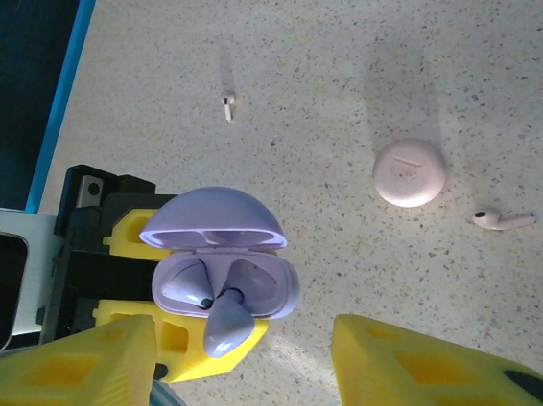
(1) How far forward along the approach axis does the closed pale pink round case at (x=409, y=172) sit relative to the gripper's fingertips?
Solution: About 17.1cm along the axis.
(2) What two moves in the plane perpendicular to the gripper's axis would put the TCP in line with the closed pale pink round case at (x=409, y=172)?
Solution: Move the gripper 11.7cm right and 2.9cm down.
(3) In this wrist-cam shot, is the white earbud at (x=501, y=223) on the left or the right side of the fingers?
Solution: The white earbud at (x=501, y=223)? right.
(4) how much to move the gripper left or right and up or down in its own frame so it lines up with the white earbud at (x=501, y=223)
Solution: Move 16.4cm right and 4.9cm down.
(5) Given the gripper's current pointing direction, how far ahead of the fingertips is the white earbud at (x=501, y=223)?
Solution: Around 13.5cm forward.
